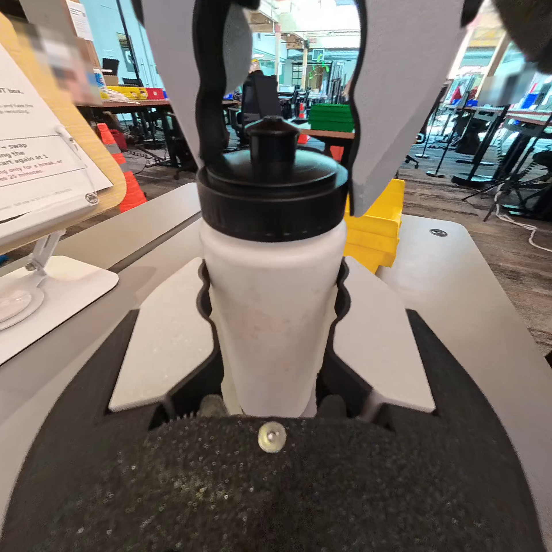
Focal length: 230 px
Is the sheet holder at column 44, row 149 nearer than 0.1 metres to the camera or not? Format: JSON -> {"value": false}
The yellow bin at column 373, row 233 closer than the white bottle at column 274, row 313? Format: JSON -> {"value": false}
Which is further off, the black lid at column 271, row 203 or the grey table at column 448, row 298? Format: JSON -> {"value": "grey table"}
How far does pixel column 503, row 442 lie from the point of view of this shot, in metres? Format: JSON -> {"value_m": 0.052}
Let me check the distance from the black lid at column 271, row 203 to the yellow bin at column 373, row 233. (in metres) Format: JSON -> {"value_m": 0.291}
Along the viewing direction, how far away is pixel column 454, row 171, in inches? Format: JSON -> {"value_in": 139.9}
